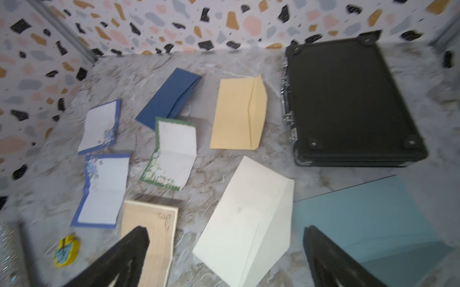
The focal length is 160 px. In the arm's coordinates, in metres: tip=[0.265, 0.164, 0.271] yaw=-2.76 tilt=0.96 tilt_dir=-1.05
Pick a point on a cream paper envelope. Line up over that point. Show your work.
Cream paper envelope: pixel (243, 242)
Where the gripper would land: (252, 234)
Gap right in the image ≈ -0.018 m
Gap up in the image ≈ -0.013 m
Image right, in the arm's axes = (cos(yaw), sin(yaw)) = (cos(-2.76), sin(-2.76)) = (-0.928, -0.372)
Image up, in the arm's axes = (-sin(yaw), cos(yaw)) = (0.372, -0.928)
Move = gap right * image right + gap up * image up = -0.018 * (-0.928, -0.372) + (-0.013) * (0.372, -0.928) = (0.012, 0.019) m
New position = tip + move = (0.265, 0.164) + (0.012, 0.019) = (0.277, 0.183) m
Length of the move = sqrt(0.012^2 + 0.019^2) = 0.022 m
Lined up before moving (within 0.02 m)? 0.022 >= 0.02, so no
